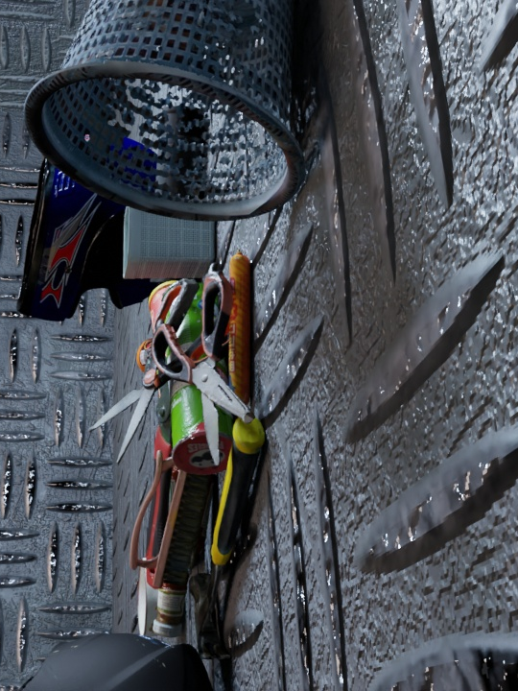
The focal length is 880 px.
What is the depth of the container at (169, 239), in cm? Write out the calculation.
Edge pixels: (122, 244), (215, 243)
True size parallel to the image plane ≈ 11.9 cm
Apparent size = √((215 − 122)² + (244 − 243)²) = 93 px
Distance from the camera = focal length × true size / apparent size = 880 × 11.9 / 93 = 112.6 cm
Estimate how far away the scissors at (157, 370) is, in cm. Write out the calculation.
Edge pixels: (195, 283), (118, 459)
True size parallel to the image plane ≈ 20.9 cm
Apparent size = √((195 − 118)² + (459 − 283)²) = 192 px
Distance from the camera = focal length × true size / apparent size = 880 × 20.9 / 192 = 95.8 cm
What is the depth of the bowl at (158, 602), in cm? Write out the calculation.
Edge pixels: (149, 568), (149, 635)
True size parallel to the image plane ≈ 9.9 cm
Apparent size = 635 − 568 = 67 px
Distance from the camera = focal length × true size / apparent size = 880 × 9.9 / 67 = 130.0 cm
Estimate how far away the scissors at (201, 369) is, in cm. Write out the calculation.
Edge pixels: (215, 272), (208, 465)
True size parallel to the image plane ≈ 19.1 cm
Apparent size = √((215 − 208)² + (465 − 272)²) = 193 px
Distance from the camera = focal length × true size / apparent size = 880 × 19.1 / 193 = 87.1 cm
